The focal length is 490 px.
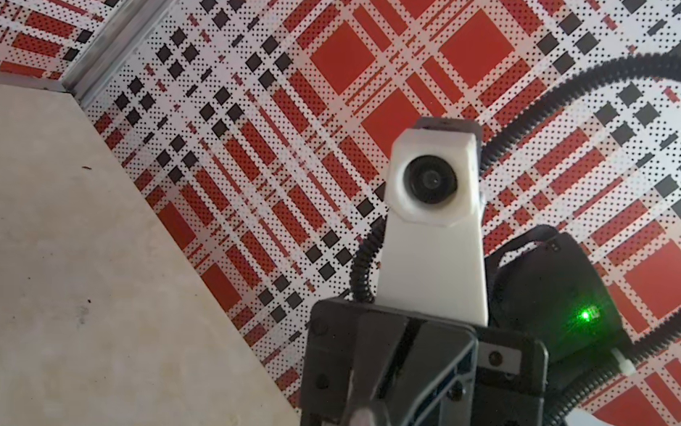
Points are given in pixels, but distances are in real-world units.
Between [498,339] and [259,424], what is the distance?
0.472m

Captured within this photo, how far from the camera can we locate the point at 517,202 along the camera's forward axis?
2.087ft

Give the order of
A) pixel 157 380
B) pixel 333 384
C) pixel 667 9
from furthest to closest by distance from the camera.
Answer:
pixel 667 9 → pixel 157 380 → pixel 333 384

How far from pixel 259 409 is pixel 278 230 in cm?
23.1

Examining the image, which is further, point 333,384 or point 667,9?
point 667,9

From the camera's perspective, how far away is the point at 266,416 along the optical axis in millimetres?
624

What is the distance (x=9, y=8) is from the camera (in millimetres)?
608

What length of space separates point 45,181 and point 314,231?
337mm

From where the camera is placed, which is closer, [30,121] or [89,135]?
[30,121]

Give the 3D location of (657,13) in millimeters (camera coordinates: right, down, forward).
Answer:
(383, -225, 569)

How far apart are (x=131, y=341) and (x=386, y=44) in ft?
1.512

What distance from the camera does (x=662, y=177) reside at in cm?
58.8

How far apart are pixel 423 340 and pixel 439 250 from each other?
38 mm

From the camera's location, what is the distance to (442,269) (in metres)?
0.209

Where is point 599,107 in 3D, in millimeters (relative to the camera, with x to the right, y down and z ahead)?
(326, -124, 598)

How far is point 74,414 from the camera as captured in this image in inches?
17.14

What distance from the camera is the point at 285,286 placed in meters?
0.736

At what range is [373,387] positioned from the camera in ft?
0.547

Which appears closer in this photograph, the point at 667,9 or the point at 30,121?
the point at 667,9

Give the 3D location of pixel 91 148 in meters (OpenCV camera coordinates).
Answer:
(-0.337, -0.084, 0.680)

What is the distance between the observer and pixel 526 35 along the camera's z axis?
610mm

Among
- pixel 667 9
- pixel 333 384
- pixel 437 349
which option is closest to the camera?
pixel 437 349

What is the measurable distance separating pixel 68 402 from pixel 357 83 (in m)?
0.475
